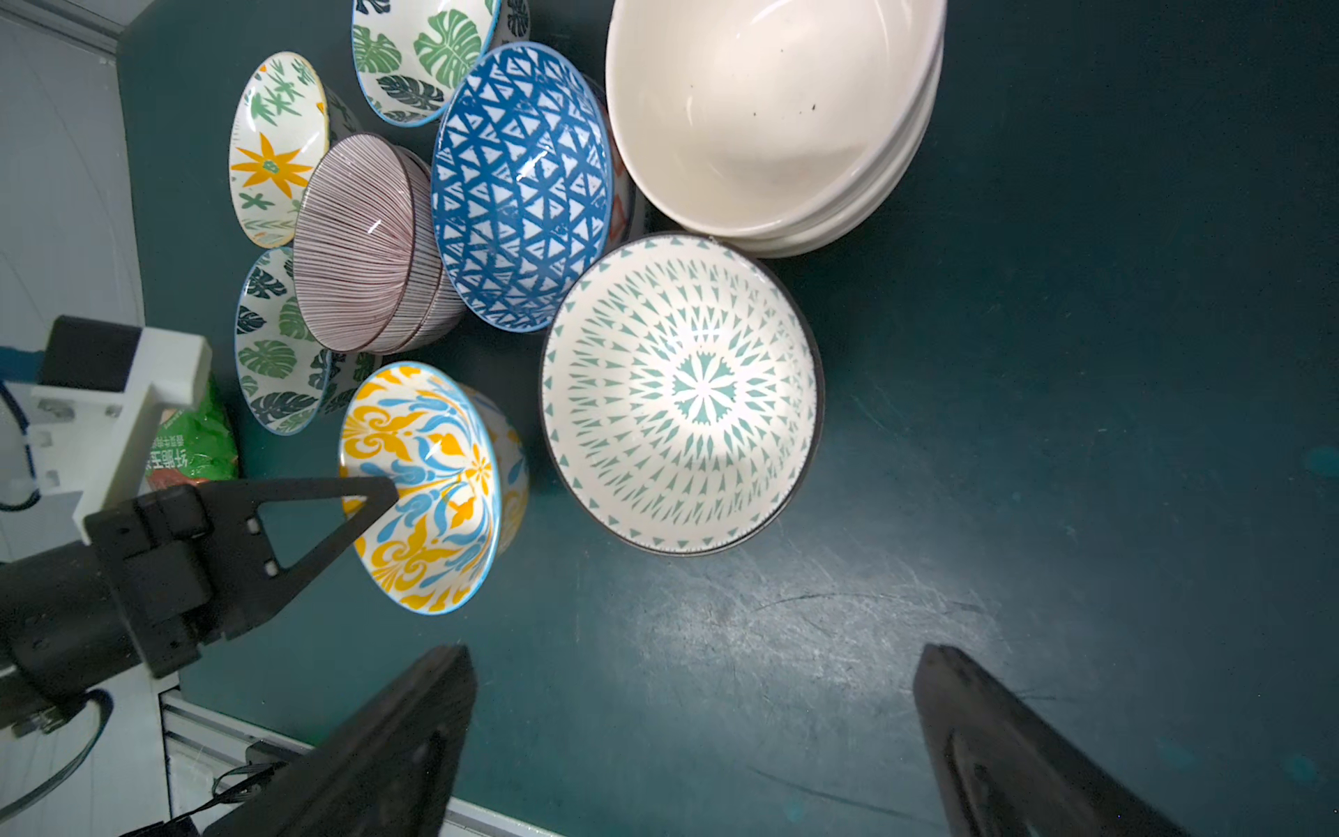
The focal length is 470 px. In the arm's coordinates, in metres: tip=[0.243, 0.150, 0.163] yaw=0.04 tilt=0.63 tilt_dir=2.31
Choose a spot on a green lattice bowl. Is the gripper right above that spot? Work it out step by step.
Green lattice bowl: pixel (681, 376)
Going straight down, the gripper lands at: (812, 520)
Offset right in the picture: about -0.059 m
Offset up in the picture: about 0.067 m
Picture right, in the arm's axes = (cos(yaw), sin(yaw)) = (cos(0.04), sin(0.04)) = (0.999, 0.040)
Picture up, in the arm's axes = (-sin(yaw), cos(yaw)) = (-0.040, 0.999)
Move = offset right * picture right + offset up * picture up = -0.059 * (0.999, 0.040) + 0.067 * (-0.040, 0.999) = (-0.062, 0.065) m
Target = tip + move = (0.243, 0.150) + (-0.062, 0.065) = (0.181, 0.215) m
Length of the move = sqrt((-0.062)^2 + 0.065^2) = 0.090 m
Lined up (within 0.02 m)? 0.090 >= 0.02, so no
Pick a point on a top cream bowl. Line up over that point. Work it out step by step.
Top cream bowl: pixel (760, 94)
Going straight down, the gripper lands at: (812, 520)
Offset right in the picture: about -0.017 m
Offset up in the picture: about 0.182 m
Picture right, in the arm's axes = (cos(yaw), sin(yaw)) = (cos(0.04), sin(0.04)) = (0.999, 0.040)
Picture up, in the arm's axes = (-sin(yaw), cos(yaw)) = (-0.040, 0.999)
Move = offset right * picture right + offset up * picture up = -0.017 * (0.999, 0.040) + 0.182 * (-0.040, 0.999) = (-0.024, 0.181) m
Target = tip + move = (0.243, 0.150) + (-0.024, 0.181) = (0.219, 0.331) m
Length of the move = sqrt((-0.024)^2 + 0.181^2) = 0.183 m
Lined up before moving (within 0.02 m)? 0.183 >= 0.02, so no
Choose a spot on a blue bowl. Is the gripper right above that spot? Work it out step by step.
Blue bowl: pixel (523, 169)
Going straight down, the gripper lands at: (812, 520)
Offset right in the picture: about -0.151 m
Offset up in the picture: about 0.177 m
Picture right, in the arm's axes = (cos(yaw), sin(yaw)) = (cos(0.04), sin(0.04)) = (0.999, 0.040)
Picture up, in the arm's axes = (-sin(yaw), cos(yaw)) = (-0.040, 0.999)
Move = offset right * picture right + offset up * picture up = -0.151 * (0.999, 0.040) + 0.177 * (-0.040, 0.999) = (-0.158, 0.171) m
Target = tip + move = (0.243, 0.150) + (-0.158, 0.171) = (0.085, 0.321) m
Length of the move = sqrt((-0.158)^2 + 0.171^2) = 0.233 m
Lined up (within 0.02 m)? 0.233 >= 0.02, so no
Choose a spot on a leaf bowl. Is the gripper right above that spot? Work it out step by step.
Leaf bowl: pixel (420, 42)
Going straight down, the gripper lands at: (812, 520)
Offset right in the picture: about -0.241 m
Offset up in the picture: about 0.273 m
Picture right, in the arm's axes = (cos(yaw), sin(yaw)) = (cos(0.04), sin(0.04)) = (0.999, 0.040)
Picture up, in the arm's axes = (-sin(yaw), cos(yaw)) = (-0.040, 0.999)
Move = offset right * picture right + offset up * picture up = -0.241 * (0.999, 0.040) + 0.273 * (-0.040, 0.999) = (-0.252, 0.263) m
Target = tip + move = (0.243, 0.150) + (-0.252, 0.263) = (-0.009, 0.413) m
Length of the move = sqrt((-0.252)^2 + 0.263^2) = 0.364 m
Lined up (within 0.02 m)? 0.364 >= 0.02, so no
